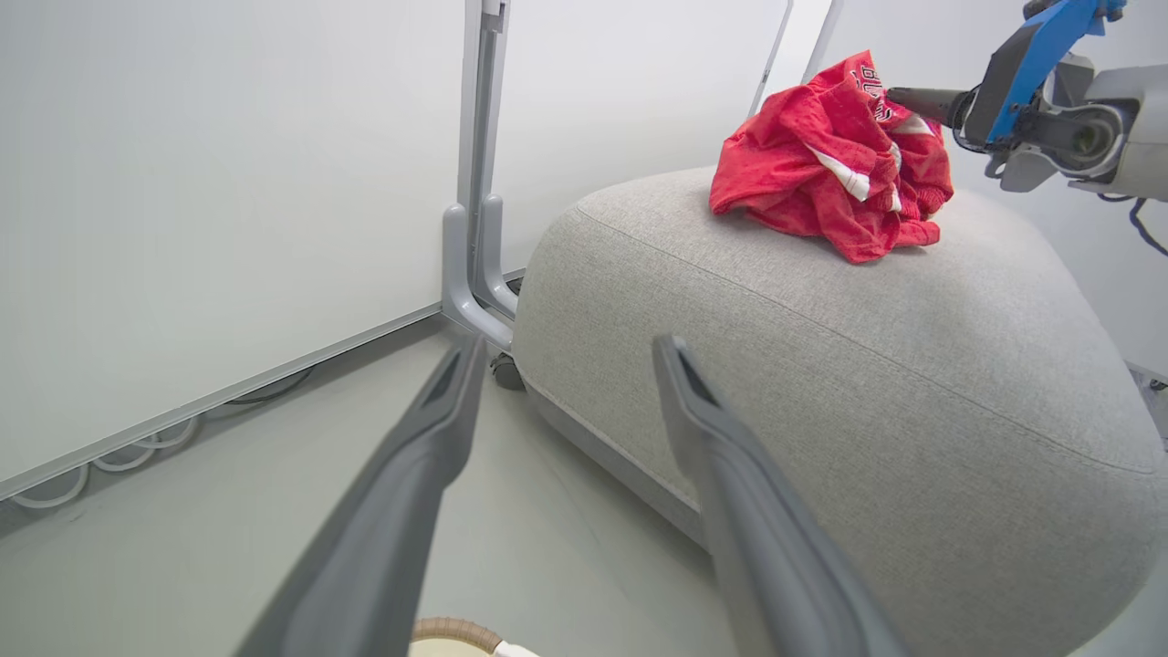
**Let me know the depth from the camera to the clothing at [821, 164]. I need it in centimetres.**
37.4

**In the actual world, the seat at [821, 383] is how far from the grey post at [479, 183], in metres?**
0.553

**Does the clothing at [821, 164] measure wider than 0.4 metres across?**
no

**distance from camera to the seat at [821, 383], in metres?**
0.329

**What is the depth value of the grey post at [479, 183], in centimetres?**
68.6

